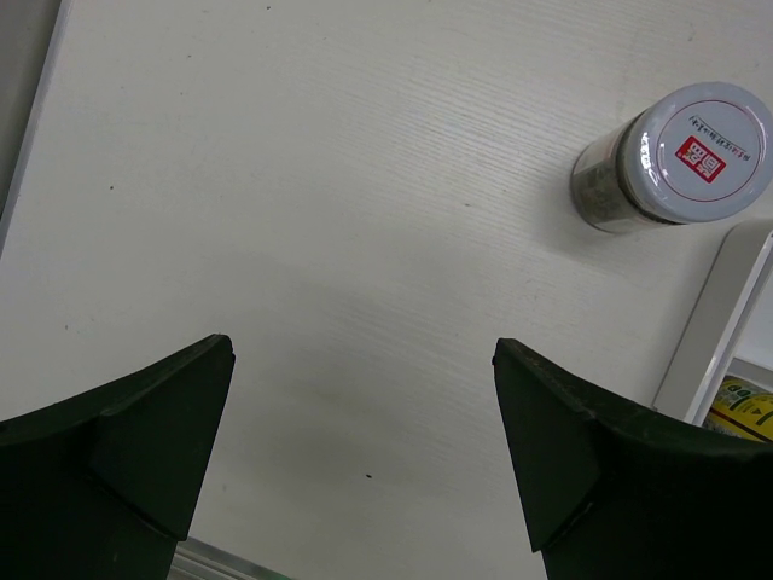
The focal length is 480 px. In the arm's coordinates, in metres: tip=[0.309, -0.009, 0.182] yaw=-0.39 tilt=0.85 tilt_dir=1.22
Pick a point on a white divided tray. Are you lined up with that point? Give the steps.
White divided tray: at (728, 332)
Where the gripper would land, going straight down: (383, 310)
Error right in the picture ≈ 0.196 m
Error up in the picture ≈ -0.008 m
Picture right, in the arm's axes = (cos(yaw), sin(yaw)) = (cos(-0.39), sin(-0.39)) = (0.925, -0.380)
Picture up, in the arm's axes = (-sin(yaw), cos(yaw)) = (0.380, 0.925)
Move = error right × picture right + error up × picture up = 0.196 × (0.925, -0.380) + (-0.008) × (0.380, 0.925) = (0.178, -0.082) m
Goal = tip + move = (0.309, -0.009) + (0.178, -0.082) = (0.487, -0.091) m
Length of the move = √(0.178² + (-0.082)²) = 0.196 m
Lined up (within 0.02 m)? 0.196 ≥ 0.02, so no
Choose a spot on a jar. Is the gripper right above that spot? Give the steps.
Jar: at (691, 162)
Where the gripper would land, going straight down: (383, 310)
Error right in the picture ≈ 0.141 m
Error up in the picture ≈ 0.073 m
Picture right, in the arm's axes = (cos(yaw), sin(yaw)) = (cos(-0.39), sin(-0.39)) = (0.925, -0.380)
Picture up, in the arm's axes = (-sin(yaw), cos(yaw)) = (0.380, 0.925)
Move = error right × picture right + error up × picture up = 0.141 × (0.925, -0.380) + 0.073 × (0.380, 0.925) = (0.158, 0.014) m
Goal = tip + move = (0.309, -0.009) + (0.158, 0.014) = (0.467, 0.005) m
Length of the move = √(0.158² + 0.014²) = 0.159 m
Lined up (within 0.02 m)? 0.159 ≥ 0.02, so no
